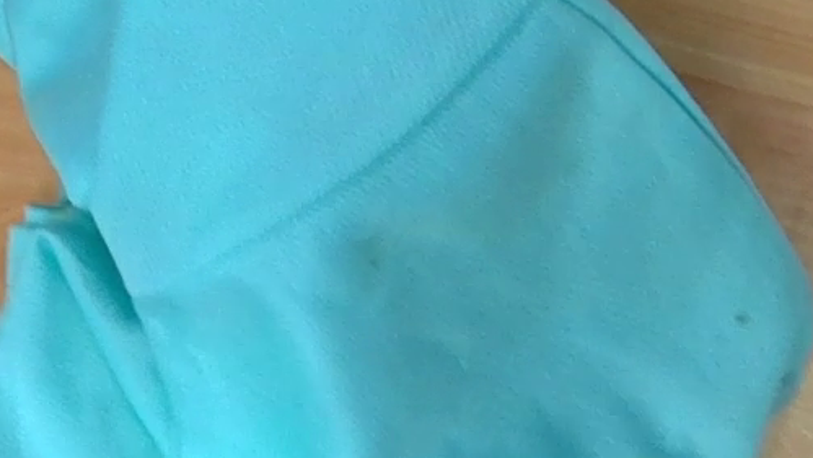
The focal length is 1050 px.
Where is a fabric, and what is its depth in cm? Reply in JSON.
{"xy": [406, 286], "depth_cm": 23.2}
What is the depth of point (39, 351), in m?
0.293
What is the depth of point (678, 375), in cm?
23.7
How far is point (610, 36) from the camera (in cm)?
21.9
